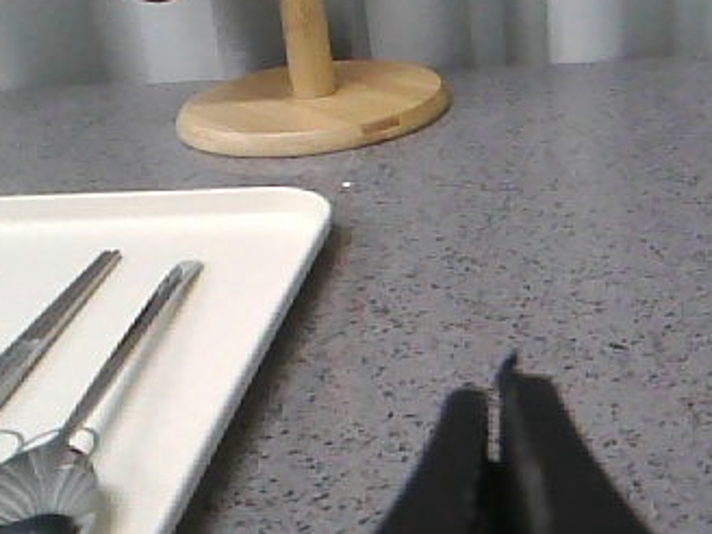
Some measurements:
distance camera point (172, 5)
~68.5 cm
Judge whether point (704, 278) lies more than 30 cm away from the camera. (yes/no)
Yes
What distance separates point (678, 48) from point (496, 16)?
~11.8 cm
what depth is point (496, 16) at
~65.8 cm
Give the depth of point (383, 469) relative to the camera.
~29.7 cm
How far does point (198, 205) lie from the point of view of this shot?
~46.7 cm
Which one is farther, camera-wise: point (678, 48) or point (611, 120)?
Point (678, 48)
